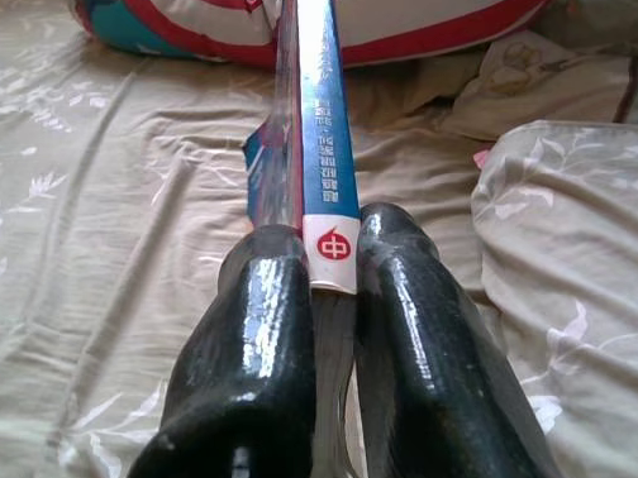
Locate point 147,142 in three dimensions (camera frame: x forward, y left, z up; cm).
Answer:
(74.4, 25.8, 14.5)

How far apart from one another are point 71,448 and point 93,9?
0.798 m

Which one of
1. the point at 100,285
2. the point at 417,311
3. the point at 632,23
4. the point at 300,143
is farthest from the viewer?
the point at 632,23

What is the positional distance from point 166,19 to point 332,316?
2.966 feet

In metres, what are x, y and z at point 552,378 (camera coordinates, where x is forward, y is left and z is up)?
(0.382, -0.173, -0.104)

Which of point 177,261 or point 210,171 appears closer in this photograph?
point 177,261

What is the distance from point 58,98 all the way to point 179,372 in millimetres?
939

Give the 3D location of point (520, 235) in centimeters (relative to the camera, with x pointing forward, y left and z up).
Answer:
(48.2, -18.9, 0.3)

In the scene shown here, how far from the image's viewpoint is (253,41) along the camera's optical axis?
2.685 ft

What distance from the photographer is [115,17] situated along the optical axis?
0.890 m

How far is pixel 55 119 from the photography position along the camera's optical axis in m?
0.806

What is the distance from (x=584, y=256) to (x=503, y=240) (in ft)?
0.269

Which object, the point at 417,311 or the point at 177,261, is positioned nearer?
the point at 417,311

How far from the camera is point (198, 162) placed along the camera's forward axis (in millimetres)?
705

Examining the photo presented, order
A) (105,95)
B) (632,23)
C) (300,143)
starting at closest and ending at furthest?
(300,143) < (632,23) < (105,95)

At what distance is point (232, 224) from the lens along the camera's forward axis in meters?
0.617

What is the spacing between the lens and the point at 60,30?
3.459ft

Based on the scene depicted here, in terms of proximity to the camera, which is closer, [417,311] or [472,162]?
[417,311]

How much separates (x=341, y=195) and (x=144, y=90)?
2.796 ft

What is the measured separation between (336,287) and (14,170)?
78.2 cm

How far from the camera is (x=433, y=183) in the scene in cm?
65.1

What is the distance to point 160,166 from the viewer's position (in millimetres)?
703

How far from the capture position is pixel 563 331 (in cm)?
39.1
